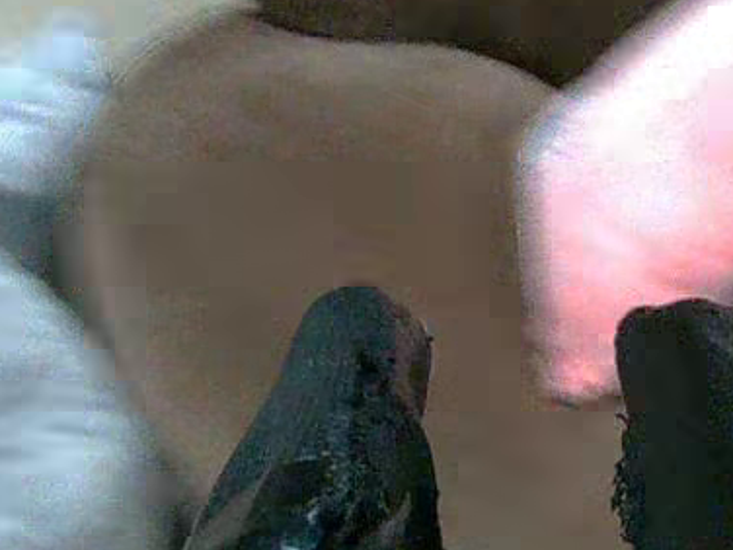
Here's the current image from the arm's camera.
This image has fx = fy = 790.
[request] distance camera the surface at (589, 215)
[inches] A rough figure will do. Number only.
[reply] 21
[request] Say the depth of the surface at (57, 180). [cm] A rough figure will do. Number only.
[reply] 74
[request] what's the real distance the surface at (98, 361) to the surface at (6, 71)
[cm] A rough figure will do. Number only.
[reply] 33
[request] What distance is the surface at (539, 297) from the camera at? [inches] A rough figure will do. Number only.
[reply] 23
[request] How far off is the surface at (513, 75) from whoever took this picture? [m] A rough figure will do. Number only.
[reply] 0.83
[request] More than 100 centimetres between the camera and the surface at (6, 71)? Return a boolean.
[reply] False
